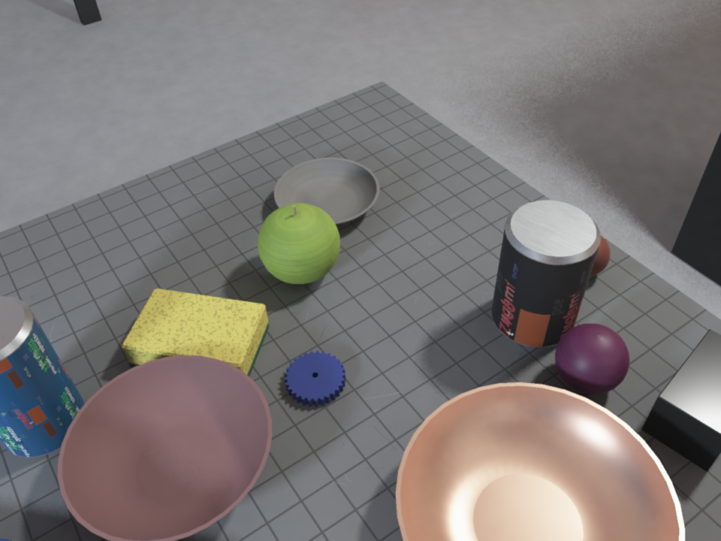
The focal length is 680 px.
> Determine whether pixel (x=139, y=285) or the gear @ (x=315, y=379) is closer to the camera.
gear @ (x=315, y=379)
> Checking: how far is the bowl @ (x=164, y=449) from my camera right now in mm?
526
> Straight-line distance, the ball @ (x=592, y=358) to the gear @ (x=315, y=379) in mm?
220
